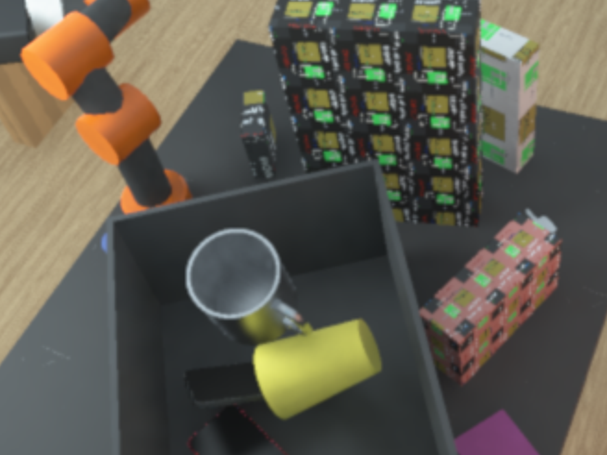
Please determine how far apart the mug at (241,283) and the surface at (495,47) are.
(a) 30.2 inches
(b) 15.7 inches
(c) 8.2 inches
Answer: b
Under 90 inches from the camera, the box at (258,134)?
(a) No
(b) Yes
Answer: b
what is distance of the surface at (550,341) to the camera
(a) 20.5 inches
(b) 38.6 inches
Answer: b
From where this photo was taken, how far away is the surface at (102,113)?
(a) 28.6 inches
(b) 41.2 inches
(c) 19.8 inches
Answer: b
Tell me how far into the scene the mug at (241,283) sits, measured from the camera.
(a) 37.0 inches
(b) 78.0 inches
Answer: a
What distance separates the surface at (495,47) from the camera?
(a) 78.5 inches
(b) 20.4 inches
(c) 40.0 inches
(d) 153.9 inches
Answer: c
How far do you reckon the surface at (550,341) is from the box at (258,134)?
(a) 9.6 inches
(b) 17.7 inches
Answer: b
Work out how far the surface at (222,182) is from the camera's viewpoint.
(a) 47.9 inches
(b) 12.8 inches
(c) 19.9 inches
(d) 30.9 inches
Answer: a
